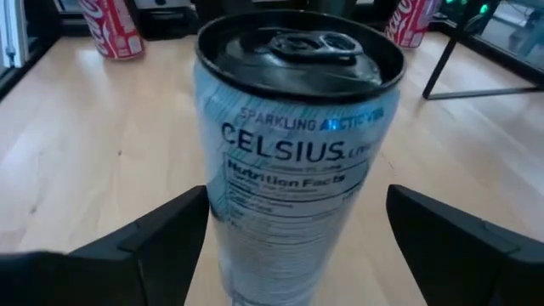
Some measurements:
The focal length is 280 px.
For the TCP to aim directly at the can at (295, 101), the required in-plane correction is 5 millimetres to the left and 45 millimetres up.
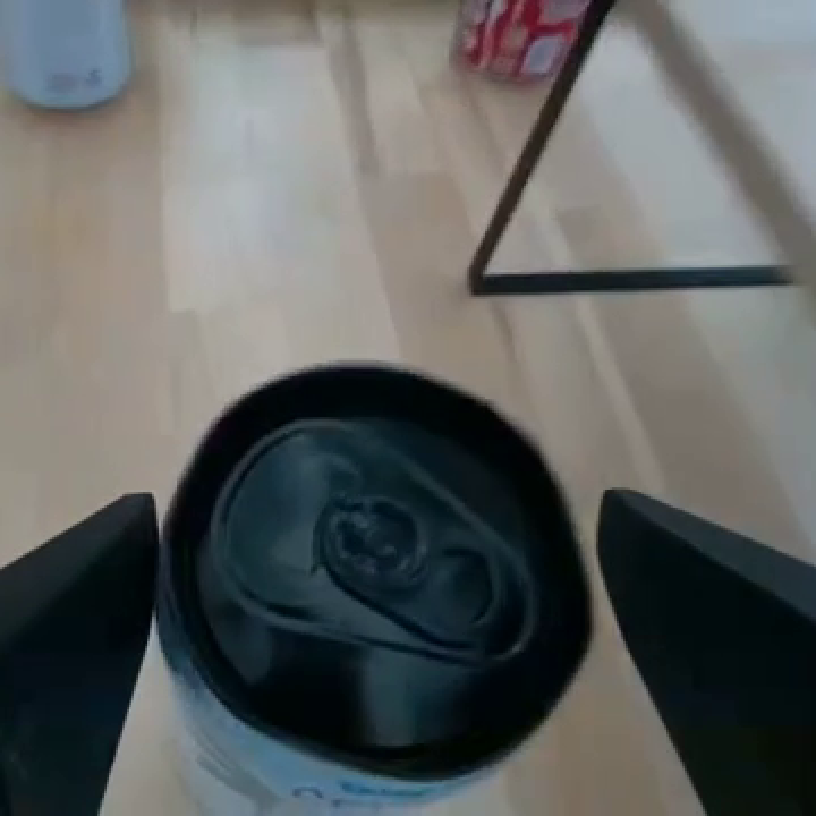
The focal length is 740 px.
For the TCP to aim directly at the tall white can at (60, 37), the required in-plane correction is 119 millimetres to the left and 96 millimetres up.
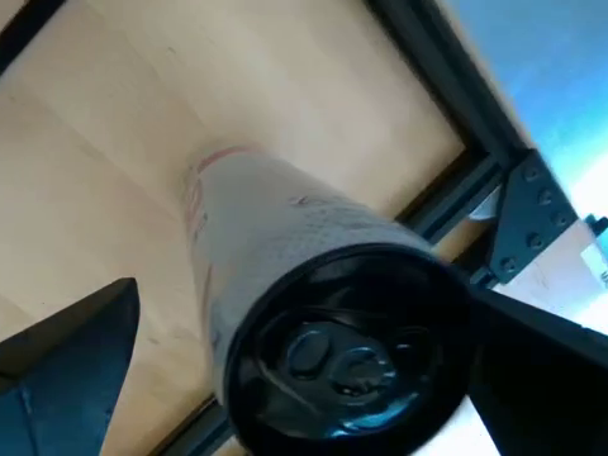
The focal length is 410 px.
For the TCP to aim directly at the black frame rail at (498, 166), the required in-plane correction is 133 millimetres to the right and 7 millimetres up.
